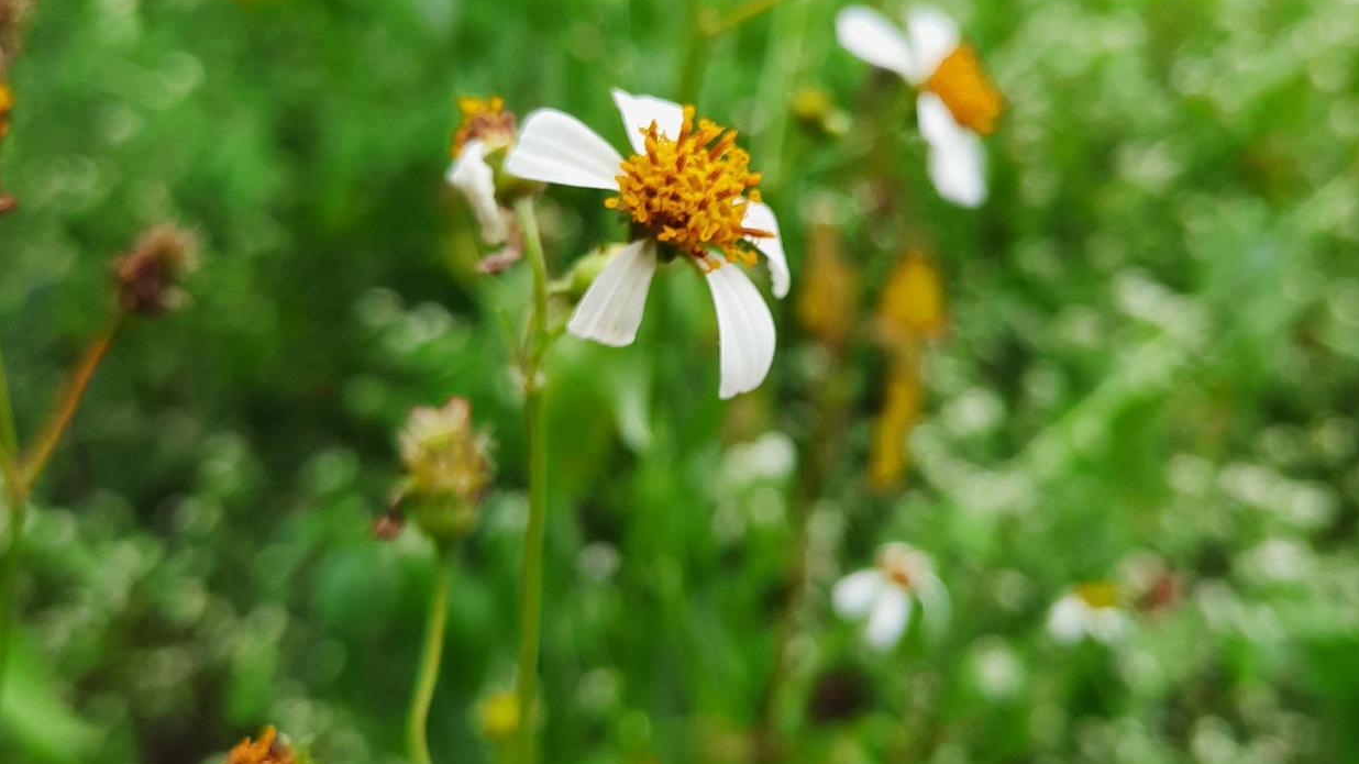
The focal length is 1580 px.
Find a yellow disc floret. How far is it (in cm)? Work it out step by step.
Location: (692, 191)
Edges: (642, 131), (752, 261)
Size in the image = √((752 - 642)² + (261 - 131)²) = 170 px
True size ≈ 1.4 cm
Depth = focal length × true size / size in the image = 1580 × 1.4 / 170 = 13.0 cm
